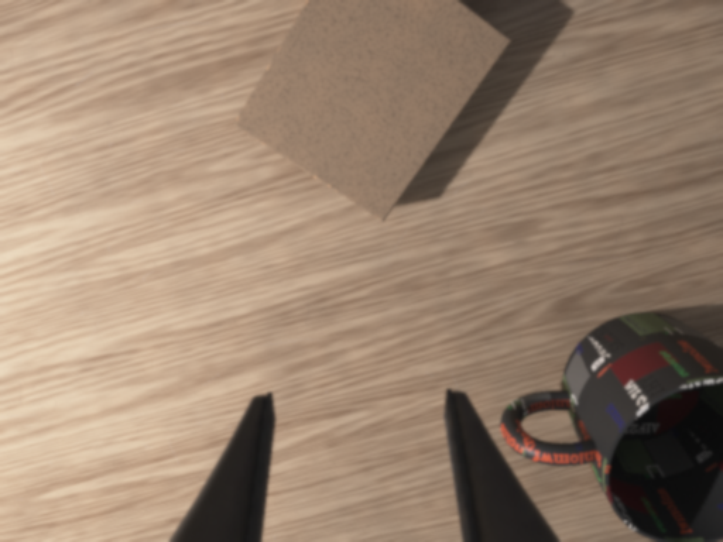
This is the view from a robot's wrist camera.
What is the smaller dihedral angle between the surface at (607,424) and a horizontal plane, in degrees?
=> 90
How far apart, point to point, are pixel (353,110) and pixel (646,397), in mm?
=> 166
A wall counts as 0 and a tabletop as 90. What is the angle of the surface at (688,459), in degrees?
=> 4
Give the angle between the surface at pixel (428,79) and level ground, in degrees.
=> 0
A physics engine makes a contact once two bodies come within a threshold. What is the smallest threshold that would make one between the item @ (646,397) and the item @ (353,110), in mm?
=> 108
